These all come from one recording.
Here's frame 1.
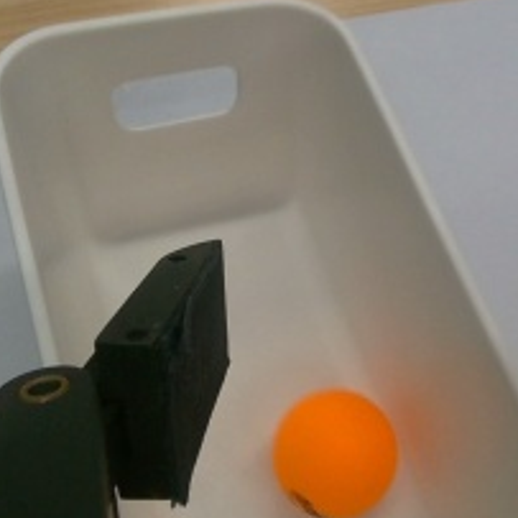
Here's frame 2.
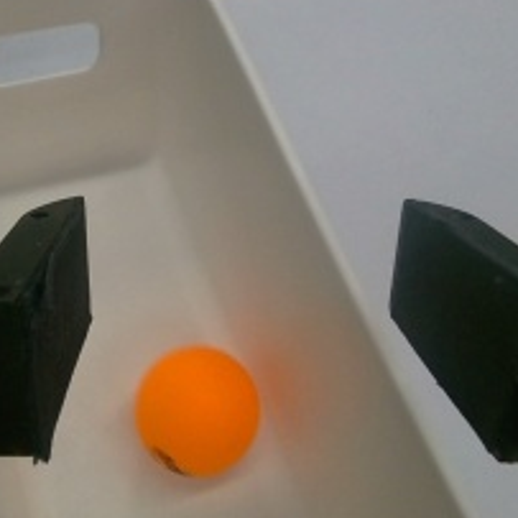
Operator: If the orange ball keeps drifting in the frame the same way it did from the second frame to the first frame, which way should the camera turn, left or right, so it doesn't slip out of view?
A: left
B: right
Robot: B
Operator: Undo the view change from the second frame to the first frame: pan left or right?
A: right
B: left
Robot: A
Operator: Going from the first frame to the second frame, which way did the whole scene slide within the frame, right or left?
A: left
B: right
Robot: A
